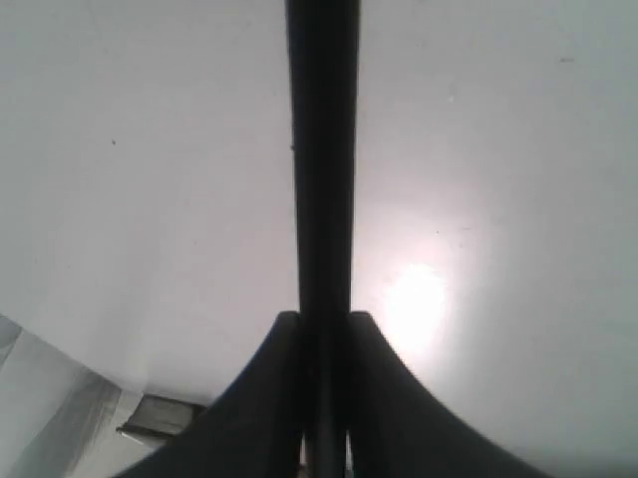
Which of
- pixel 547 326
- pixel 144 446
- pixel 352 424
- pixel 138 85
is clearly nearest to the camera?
pixel 352 424

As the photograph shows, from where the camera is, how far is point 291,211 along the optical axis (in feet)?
0.851

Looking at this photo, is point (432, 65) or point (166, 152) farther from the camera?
point (166, 152)

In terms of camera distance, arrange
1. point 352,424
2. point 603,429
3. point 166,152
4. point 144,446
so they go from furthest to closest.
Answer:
1. point 144,446
2. point 603,429
3. point 166,152
4. point 352,424

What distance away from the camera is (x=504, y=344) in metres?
0.332

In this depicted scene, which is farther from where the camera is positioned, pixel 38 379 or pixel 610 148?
pixel 38 379

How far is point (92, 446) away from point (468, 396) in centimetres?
77.9

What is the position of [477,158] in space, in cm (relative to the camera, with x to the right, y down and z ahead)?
(6.3, -2.3, 19.7)

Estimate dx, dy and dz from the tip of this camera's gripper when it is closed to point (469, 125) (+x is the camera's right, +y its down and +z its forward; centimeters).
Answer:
(5.5, -6.6, 6.4)

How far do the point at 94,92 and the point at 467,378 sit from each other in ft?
1.127

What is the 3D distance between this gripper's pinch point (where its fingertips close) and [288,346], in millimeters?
25

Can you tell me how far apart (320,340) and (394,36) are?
0.106 meters

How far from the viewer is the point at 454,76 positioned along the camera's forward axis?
16.8cm

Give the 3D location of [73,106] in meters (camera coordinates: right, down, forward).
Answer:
(-0.115, -0.052, 0.232)

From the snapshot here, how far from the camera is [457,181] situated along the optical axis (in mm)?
210

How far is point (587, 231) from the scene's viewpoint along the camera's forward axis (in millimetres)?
217

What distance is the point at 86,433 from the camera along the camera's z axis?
903 mm

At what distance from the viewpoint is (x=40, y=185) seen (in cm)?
30.5

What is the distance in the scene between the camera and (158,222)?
1.008ft

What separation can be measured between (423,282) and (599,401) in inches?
8.06

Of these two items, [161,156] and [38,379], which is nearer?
[161,156]

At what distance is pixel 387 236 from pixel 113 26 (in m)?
0.157

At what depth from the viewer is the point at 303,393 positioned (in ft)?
0.353

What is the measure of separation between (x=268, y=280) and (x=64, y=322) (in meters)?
0.355

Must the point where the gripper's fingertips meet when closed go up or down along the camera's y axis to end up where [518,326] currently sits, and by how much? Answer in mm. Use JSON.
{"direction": "down", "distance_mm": 36}

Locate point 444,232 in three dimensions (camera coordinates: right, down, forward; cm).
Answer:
(6.2, 0.8, 24.3)

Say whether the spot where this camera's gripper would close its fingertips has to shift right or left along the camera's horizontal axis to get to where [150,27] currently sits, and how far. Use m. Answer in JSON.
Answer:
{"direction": "left", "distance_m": 0.064}
